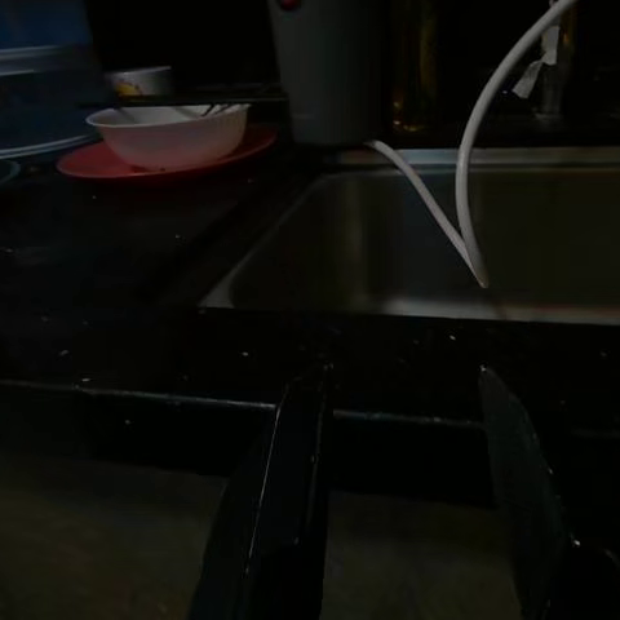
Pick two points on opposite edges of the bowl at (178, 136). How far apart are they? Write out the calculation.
Physical size: about 12.9 cm
Edges: (105, 139), (244, 135)
Size in pixels = sqrt((244 - 105)^2 + (139 - 135)^2) = 139 px
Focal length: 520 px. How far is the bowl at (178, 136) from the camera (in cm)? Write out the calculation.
Depth = focal length * physical size / size in pixels = 520 * 12.9 / 139 = 48.3 cm
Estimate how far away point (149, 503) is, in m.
0.291
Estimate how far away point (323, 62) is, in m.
0.540
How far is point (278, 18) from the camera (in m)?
0.538
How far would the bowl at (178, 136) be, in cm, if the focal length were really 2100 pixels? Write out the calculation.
Depth = focal length * physical size / size in pixels = 2100 * 12.9 / 139 = 194.9 cm
